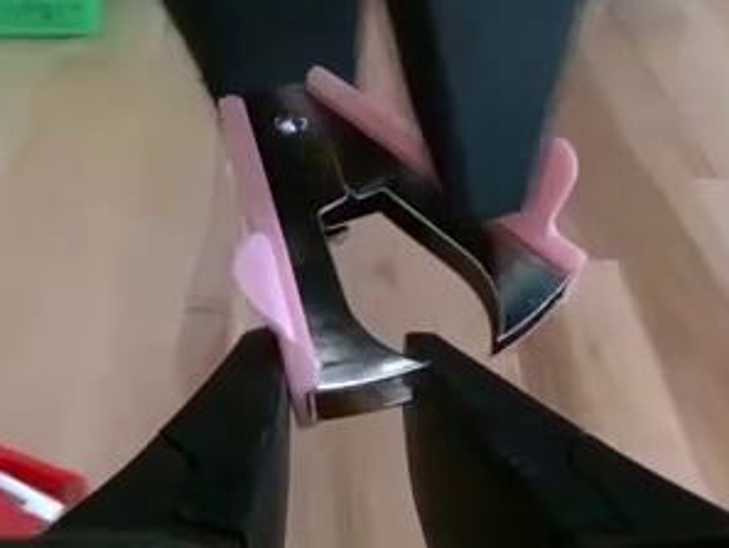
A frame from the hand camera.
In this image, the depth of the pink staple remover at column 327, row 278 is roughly 4 inches.
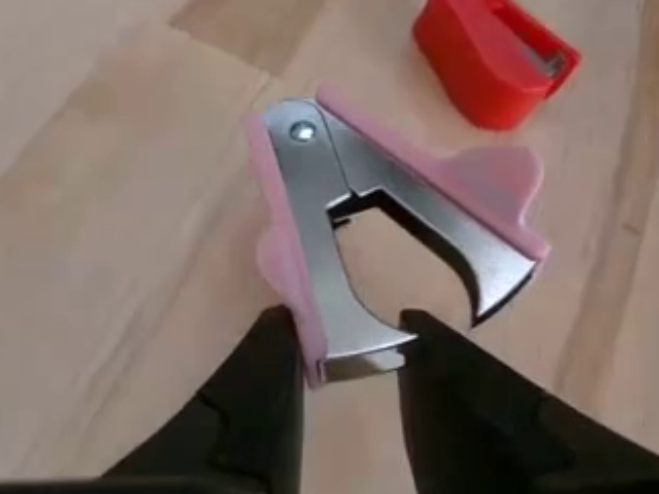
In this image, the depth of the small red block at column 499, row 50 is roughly 6 inches.
